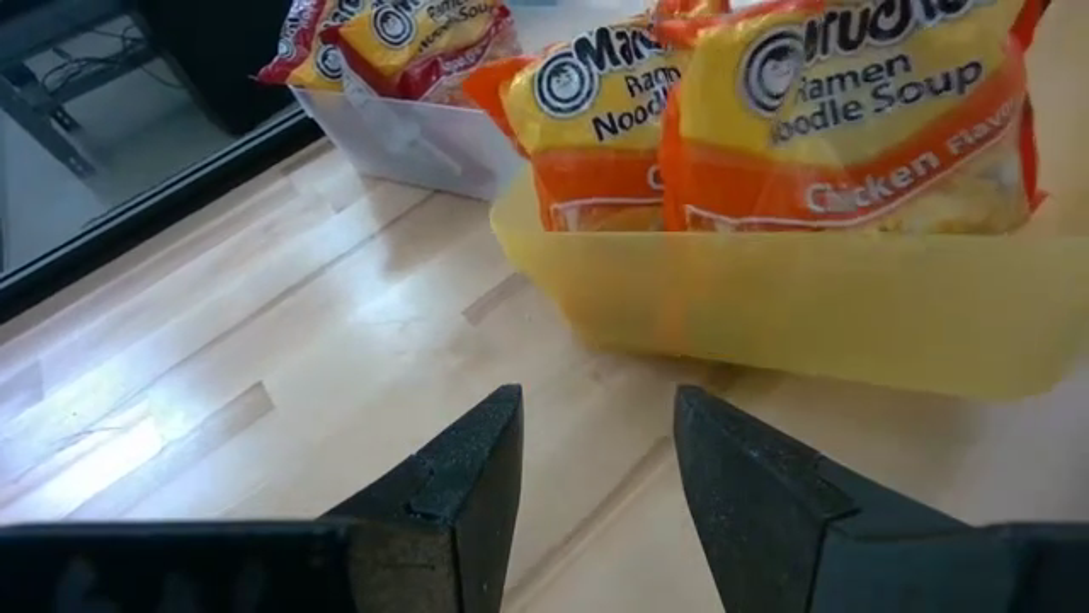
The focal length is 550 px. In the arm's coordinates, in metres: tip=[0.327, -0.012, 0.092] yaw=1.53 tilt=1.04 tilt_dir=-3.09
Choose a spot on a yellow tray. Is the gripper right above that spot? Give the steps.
Yellow tray: pixel (800, 307)
Going straight down, the gripper lands at: (624, 557)
Error right in the image: about 0.061 m
Error up in the image: about 0.054 m
Image right, in the arm's axes = (cos(yaw), sin(yaw)) = (cos(1.53), sin(1.53)) = (0.041, 0.999)
Image up, in the arm's axes = (-sin(yaw), cos(yaw)) = (-0.999, 0.041)
Move = error right * image right + error up * image up = 0.061 * (0.041, 0.999) + 0.054 * (-0.999, 0.041) = (-0.051, 0.063) m
New position = tip + move = (0.327, -0.012) + (-0.051, 0.063) = (0.276, 0.051) m
Length of the move = sqrt((-0.051)^2 + 0.063^2) = 0.081 m
Lined up (within 0.02 m)? 0.081 >= 0.02, so no
